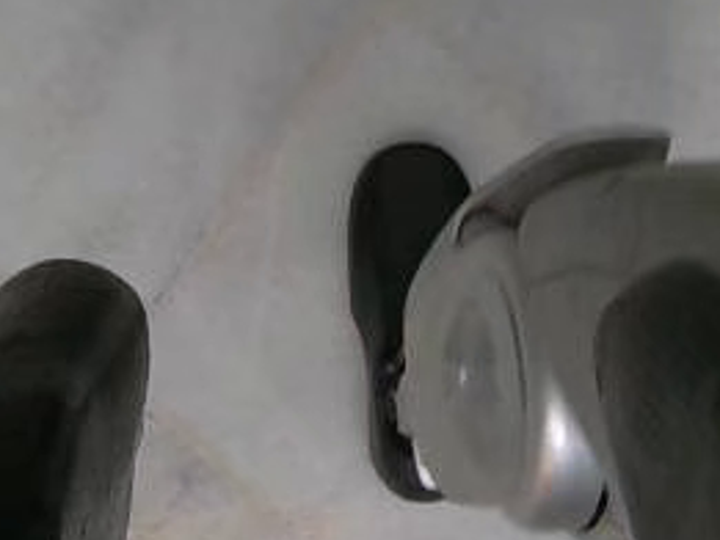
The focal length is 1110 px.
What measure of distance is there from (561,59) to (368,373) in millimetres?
196

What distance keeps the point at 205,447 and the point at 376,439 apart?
0.312 feet

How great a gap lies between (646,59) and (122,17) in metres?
0.28

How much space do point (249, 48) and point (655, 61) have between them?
0.705 ft

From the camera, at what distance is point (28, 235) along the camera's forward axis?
0.59 meters

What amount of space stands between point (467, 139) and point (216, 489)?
0.24 meters

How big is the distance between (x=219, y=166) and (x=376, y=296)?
11.0cm

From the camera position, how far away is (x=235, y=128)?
59.1 centimetres

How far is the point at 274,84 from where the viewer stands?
58.9cm

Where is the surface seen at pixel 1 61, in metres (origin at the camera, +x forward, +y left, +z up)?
(0.580, 0.190, 0.110)

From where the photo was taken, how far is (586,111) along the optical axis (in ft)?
1.97

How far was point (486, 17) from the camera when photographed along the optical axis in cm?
59.2

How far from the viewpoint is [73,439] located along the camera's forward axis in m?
0.07

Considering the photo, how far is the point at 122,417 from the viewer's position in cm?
9.3

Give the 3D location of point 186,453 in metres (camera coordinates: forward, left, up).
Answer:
(0.612, 0.096, -0.102)

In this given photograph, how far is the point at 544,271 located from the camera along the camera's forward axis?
27.5cm

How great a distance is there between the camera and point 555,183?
11.70 inches

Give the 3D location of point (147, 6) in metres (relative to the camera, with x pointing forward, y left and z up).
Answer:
(0.581, 0.111, 0.138)
